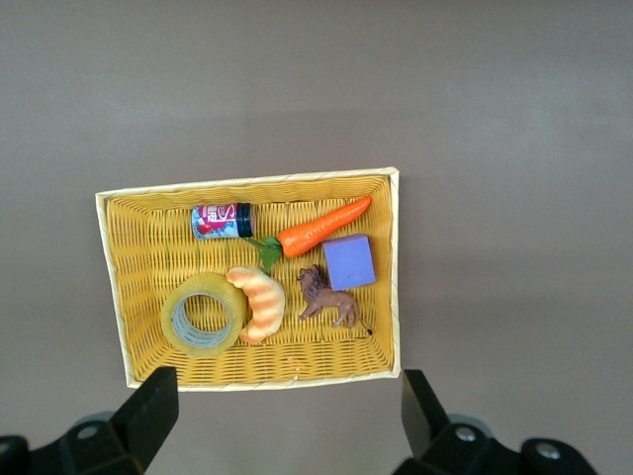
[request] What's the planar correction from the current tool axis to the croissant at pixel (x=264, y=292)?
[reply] The alignment correction needed for the croissant at pixel (x=264, y=292) in the gripper frame is 2.4 inches left and 2.3 inches down.
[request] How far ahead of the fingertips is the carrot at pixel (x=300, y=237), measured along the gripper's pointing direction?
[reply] To be level with the carrot at pixel (x=300, y=237), the gripper must still advance 14.5 inches.
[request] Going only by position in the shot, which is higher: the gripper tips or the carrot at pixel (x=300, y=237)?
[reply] In the shot, the carrot at pixel (x=300, y=237) appears higher than the gripper tips.
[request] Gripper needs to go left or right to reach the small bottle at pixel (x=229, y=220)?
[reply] Measured against the claw, the small bottle at pixel (x=229, y=220) lies left.
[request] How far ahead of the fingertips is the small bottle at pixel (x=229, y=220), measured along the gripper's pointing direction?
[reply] Only counting the approach direction, the small bottle at pixel (x=229, y=220) is forward of the fingertip plane by 13.8 inches.
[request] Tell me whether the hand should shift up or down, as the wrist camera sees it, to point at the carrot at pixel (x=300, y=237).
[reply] From the wrist cam's viewpoint, getting the tool on the carrot at pixel (x=300, y=237) means going up.
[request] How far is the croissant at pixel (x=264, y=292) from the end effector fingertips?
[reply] Measured at the fingertips, my distance to the croissant at pixel (x=264, y=292) is 14.9 inches.
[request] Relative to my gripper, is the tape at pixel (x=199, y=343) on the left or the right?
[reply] To grasp the tape at pixel (x=199, y=343), the jaws have to slide left.
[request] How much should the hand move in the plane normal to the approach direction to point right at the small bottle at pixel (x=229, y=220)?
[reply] The in-plane displacement from the gripper axis to the small bottle at pixel (x=229, y=220) amounts to 4.1 inches left and 1.8 inches up.
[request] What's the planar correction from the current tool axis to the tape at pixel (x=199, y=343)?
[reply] To center the tape at pixel (x=199, y=343) on the tool axis, the gripper moves 6.1 inches left and 5.2 inches down.
